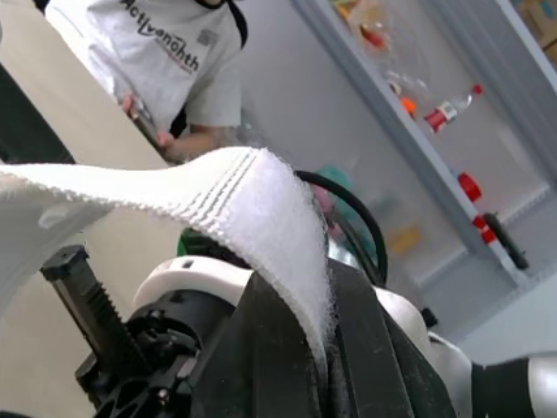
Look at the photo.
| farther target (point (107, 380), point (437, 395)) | point (107, 380) |
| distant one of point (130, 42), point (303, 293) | point (130, 42) |
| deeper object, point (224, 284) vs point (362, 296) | point (224, 284) |
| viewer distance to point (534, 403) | 30.9 centimetres |
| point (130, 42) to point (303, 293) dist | 106.8 centimetres |
